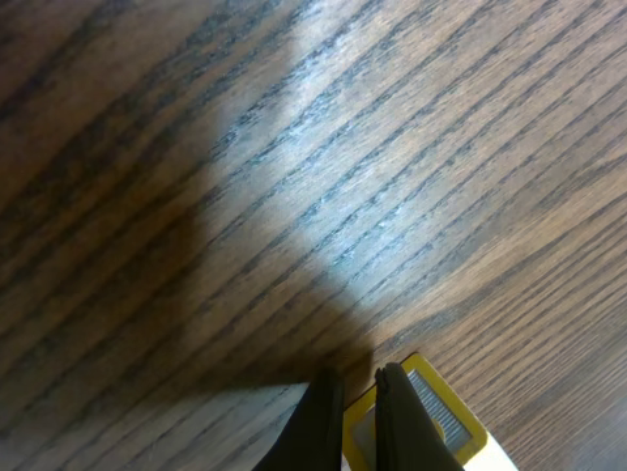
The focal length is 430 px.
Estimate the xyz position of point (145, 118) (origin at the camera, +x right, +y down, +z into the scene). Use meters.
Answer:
(-0.025, -0.018, 0.067)

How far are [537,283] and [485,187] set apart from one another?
0.039 m

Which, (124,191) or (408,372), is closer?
(124,191)

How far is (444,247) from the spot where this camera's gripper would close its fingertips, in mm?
38

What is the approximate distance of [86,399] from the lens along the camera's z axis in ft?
0.277

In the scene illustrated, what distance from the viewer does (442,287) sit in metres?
0.102

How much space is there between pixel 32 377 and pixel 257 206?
5.0 cm

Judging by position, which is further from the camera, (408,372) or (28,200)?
(408,372)

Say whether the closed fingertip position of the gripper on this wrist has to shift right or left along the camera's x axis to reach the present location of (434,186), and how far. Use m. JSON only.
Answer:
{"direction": "right", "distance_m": 0.017}

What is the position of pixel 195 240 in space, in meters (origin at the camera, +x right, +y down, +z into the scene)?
(-0.021, 0.001, 0.078)

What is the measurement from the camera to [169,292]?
80mm

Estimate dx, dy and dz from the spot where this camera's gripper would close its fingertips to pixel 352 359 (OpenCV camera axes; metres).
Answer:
(0.001, -0.004, 0.007)

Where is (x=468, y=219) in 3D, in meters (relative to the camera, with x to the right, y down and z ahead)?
(0.036, -0.004, 0.095)

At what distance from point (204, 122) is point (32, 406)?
0.061 meters

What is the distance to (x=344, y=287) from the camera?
92 mm

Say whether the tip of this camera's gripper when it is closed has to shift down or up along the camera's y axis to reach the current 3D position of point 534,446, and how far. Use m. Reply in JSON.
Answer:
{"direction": "down", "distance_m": 0.046}

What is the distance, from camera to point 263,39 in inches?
2.65

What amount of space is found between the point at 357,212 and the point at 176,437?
2.47 inches

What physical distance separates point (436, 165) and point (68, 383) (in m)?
0.082

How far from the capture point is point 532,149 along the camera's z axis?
9.3 centimetres

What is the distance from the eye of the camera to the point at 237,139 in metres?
0.073

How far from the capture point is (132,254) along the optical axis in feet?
0.248

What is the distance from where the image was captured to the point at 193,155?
0.072 m

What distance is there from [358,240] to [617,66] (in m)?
0.072
